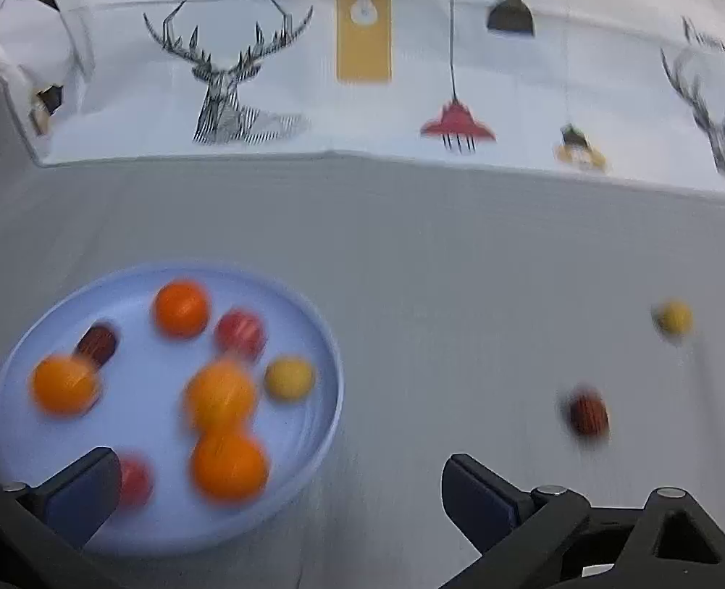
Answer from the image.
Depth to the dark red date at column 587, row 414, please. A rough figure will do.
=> Around 29 centimeters
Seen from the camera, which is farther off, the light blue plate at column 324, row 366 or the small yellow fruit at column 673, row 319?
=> The small yellow fruit
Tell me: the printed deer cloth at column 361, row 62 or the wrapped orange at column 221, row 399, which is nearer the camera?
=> The wrapped orange
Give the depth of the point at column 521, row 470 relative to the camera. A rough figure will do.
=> Around 28 centimeters
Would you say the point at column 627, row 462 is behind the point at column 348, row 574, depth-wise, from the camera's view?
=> Yep
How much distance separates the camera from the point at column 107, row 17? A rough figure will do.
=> Around 51 centimeters
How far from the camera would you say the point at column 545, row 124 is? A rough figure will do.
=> Around 56 centimeters
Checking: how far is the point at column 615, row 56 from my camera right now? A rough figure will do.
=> Around 55 centimeters
